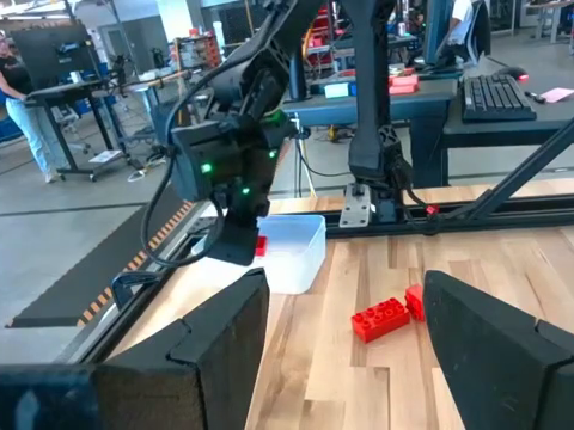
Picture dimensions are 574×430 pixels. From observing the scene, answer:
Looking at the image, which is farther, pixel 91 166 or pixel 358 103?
pixel 91 166

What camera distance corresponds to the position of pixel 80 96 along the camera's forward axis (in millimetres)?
3755

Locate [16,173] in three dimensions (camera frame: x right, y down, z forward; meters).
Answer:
(-3.287, -0.501, 4.901)

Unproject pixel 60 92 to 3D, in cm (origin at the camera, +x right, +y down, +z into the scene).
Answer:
(-205.1, -111.3, 364.0)

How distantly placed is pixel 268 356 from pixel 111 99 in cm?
420.8

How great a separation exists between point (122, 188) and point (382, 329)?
367.7 cm

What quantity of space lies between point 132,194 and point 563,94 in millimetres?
3317

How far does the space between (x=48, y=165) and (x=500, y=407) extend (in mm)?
4667

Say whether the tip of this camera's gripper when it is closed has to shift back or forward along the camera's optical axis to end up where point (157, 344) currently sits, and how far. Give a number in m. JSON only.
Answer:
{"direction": "back", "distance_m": 0.043}

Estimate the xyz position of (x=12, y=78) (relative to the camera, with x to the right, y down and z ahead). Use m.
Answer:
(-2.402, -1.202, 3.543)

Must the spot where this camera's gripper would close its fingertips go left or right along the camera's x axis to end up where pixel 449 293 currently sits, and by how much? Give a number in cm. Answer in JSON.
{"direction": "right", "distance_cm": 2.0}

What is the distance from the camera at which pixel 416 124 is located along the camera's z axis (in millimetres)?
960

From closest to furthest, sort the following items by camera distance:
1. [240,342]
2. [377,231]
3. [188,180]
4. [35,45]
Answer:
[240,342] → [188,180] → [377,231] → [35,45]

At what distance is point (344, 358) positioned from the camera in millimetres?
431

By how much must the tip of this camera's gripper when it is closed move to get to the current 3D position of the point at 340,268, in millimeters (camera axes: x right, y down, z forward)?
(65, 61, 479)

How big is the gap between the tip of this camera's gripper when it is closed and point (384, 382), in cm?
33.4

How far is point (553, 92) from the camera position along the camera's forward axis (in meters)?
0.999

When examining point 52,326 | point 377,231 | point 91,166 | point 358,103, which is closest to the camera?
point 358,103

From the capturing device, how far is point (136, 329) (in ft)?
1.812

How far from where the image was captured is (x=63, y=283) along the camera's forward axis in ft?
7.776

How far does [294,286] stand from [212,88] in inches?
11.04

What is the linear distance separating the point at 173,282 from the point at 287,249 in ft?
0.629

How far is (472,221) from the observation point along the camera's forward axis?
0.603m

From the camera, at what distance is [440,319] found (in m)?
0.092

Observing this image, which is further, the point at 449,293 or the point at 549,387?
the point at 449,293

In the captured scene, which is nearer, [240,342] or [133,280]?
[240,342]

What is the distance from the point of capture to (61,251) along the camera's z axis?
2812mm
